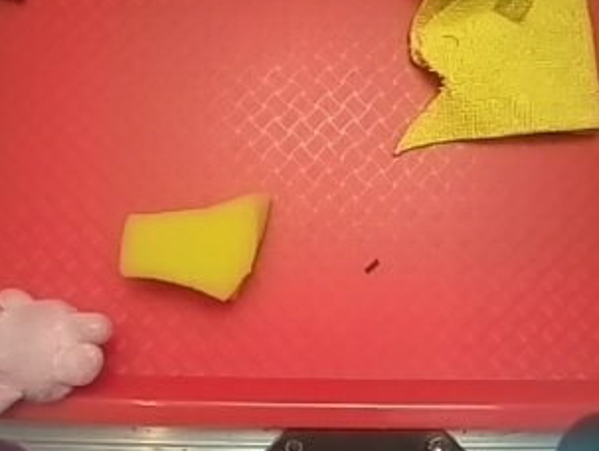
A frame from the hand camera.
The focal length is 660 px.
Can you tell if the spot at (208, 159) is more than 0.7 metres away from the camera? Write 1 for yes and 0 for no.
0
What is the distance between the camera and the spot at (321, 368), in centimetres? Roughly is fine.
Around 28 centimetres.
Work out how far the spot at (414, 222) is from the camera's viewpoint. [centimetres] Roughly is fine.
28 centimetres.
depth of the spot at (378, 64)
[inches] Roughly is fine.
12 inches.
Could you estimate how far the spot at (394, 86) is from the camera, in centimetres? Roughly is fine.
29 centimetres.
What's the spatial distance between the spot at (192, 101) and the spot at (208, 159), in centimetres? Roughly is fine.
3 centimetres or so.
